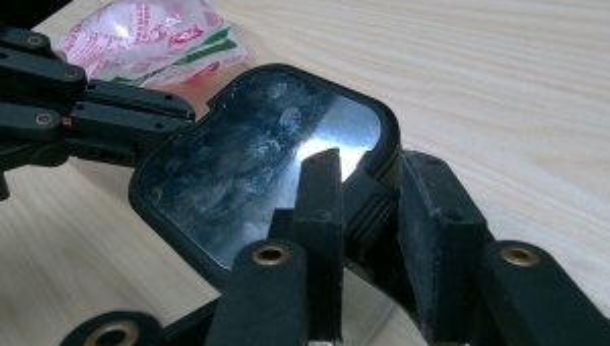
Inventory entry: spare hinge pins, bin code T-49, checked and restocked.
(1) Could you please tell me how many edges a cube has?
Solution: 12 edges
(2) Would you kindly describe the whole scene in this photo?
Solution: Black gripper fingers reach in from the bottom of the view toward a black-rimmed object with a glossy, reflective face. More black mechanical parts come in from the left. Behind them, a crumpled plastic bag in white, pink and green lies on a pale wood-grain surface.
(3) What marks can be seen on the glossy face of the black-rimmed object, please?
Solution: It has cloudy smudges and spots on it.
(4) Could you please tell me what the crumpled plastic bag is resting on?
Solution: A light wood-grain surface
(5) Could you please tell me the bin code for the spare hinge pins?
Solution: T-49
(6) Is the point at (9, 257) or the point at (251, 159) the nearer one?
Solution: point at (251, 159)
